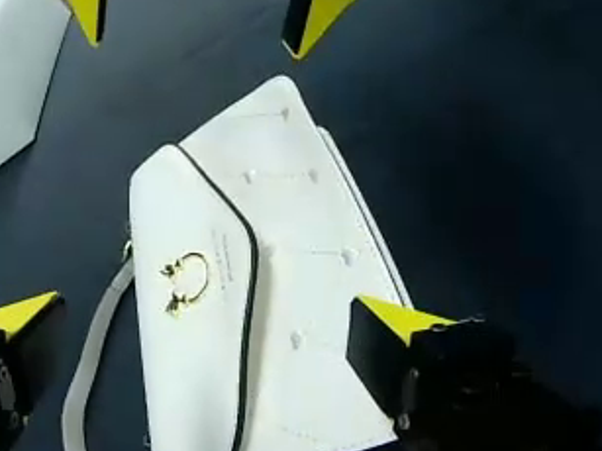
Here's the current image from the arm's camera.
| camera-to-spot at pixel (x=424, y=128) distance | 26 centimetres |
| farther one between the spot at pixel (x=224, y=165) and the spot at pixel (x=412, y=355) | The spot at pixel (x=224, y=165) |
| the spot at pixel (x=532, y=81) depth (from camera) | 24 centimetres |
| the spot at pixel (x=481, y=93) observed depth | 25 centimetres |
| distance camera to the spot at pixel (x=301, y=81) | 32 centimetres |
